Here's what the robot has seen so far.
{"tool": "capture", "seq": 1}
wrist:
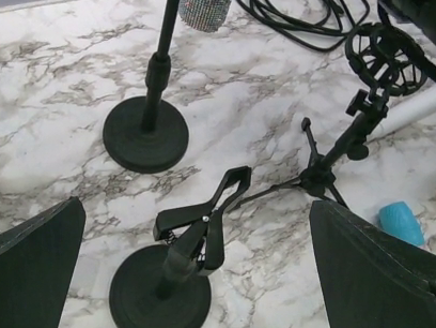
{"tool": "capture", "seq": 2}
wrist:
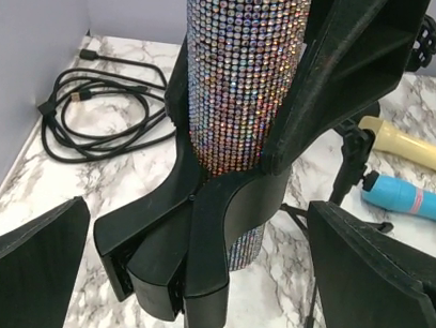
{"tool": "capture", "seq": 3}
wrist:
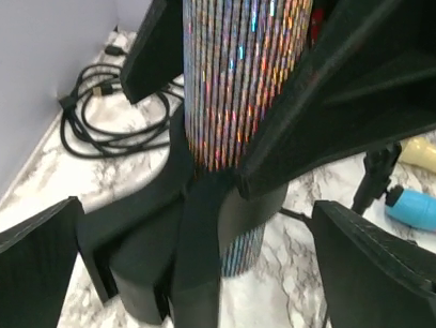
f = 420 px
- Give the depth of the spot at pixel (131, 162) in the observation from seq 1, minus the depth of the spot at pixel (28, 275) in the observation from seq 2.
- 41.1 centimeters
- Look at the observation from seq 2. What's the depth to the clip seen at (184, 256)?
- approx. 13.6 centimeters
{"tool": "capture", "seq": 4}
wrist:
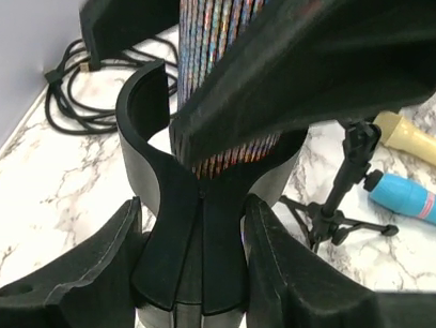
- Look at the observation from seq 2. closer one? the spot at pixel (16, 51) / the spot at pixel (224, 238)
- the spot at pixel (224, 238)
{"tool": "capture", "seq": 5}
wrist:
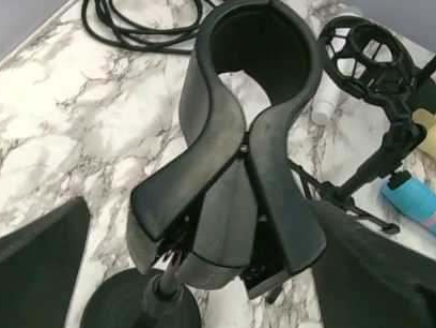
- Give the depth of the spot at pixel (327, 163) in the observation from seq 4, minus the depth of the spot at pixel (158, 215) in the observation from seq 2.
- 44.7 centimeters
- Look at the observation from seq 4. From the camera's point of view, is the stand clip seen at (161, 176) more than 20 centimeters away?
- no
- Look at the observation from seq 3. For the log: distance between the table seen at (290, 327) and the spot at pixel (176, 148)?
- approx. 35.2 centimeters
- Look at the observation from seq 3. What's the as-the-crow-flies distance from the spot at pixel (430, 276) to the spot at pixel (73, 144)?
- approx. 57.7 centimeters
